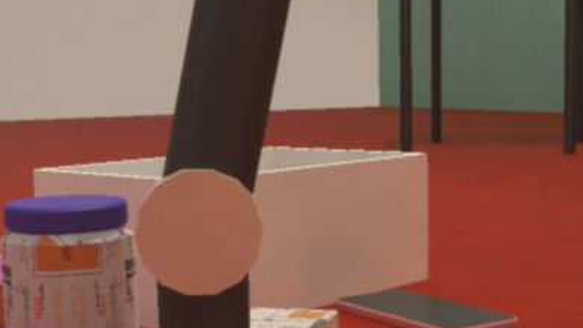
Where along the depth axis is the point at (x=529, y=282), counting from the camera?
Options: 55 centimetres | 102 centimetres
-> 102 centimetres
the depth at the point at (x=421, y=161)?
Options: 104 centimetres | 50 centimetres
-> 104 centimetres
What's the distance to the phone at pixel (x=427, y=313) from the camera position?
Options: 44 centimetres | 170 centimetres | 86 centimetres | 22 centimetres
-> 86 centimetres
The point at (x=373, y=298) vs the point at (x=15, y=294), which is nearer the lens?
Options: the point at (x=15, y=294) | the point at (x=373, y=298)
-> the point at (x=15, y=294)
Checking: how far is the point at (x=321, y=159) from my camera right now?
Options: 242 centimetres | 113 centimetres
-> 113 centimetres
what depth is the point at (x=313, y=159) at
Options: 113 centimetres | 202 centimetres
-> 113 centimetres
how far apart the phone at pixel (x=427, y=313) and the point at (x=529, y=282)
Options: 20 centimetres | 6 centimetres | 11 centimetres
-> 20 centimetres
